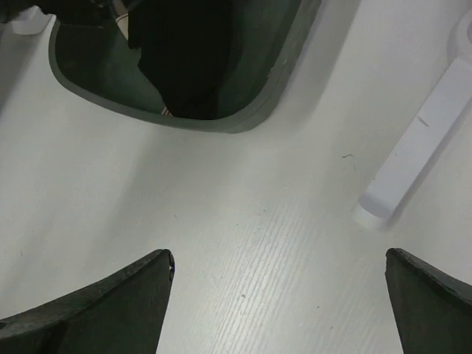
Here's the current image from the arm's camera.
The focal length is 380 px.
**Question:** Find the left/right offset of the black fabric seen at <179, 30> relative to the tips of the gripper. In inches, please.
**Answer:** left by 3.9 in

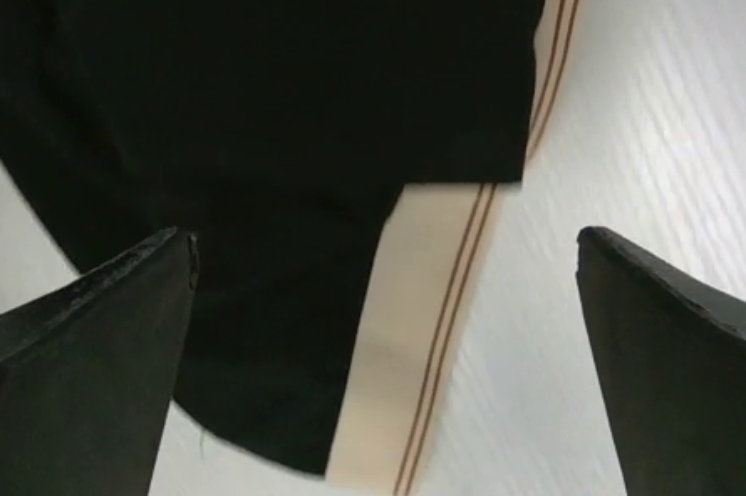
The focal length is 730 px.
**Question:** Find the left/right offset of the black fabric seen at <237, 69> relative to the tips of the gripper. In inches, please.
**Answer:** left by 1.5 in

